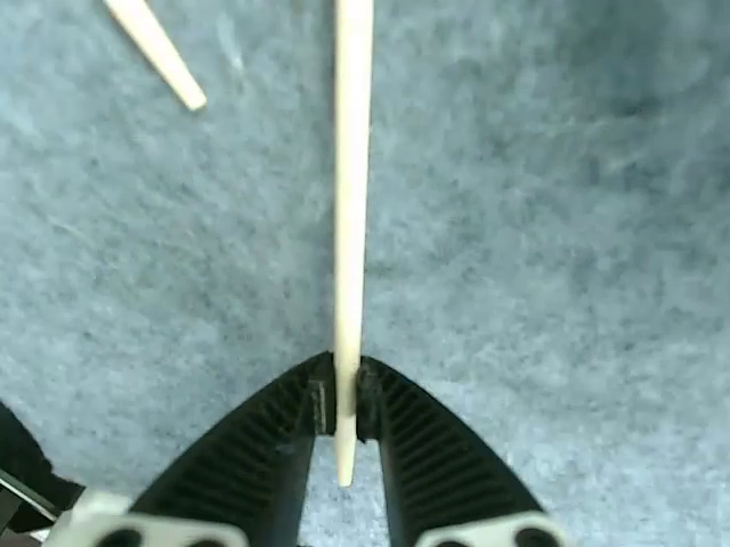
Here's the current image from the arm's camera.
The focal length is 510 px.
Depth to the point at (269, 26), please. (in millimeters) 88 mm
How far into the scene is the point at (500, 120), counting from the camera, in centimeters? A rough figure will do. 9 cm
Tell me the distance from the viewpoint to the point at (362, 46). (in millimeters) 85 mm
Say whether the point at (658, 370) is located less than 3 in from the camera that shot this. no
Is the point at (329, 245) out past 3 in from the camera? yes
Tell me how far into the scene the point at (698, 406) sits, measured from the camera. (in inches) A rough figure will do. 5 in
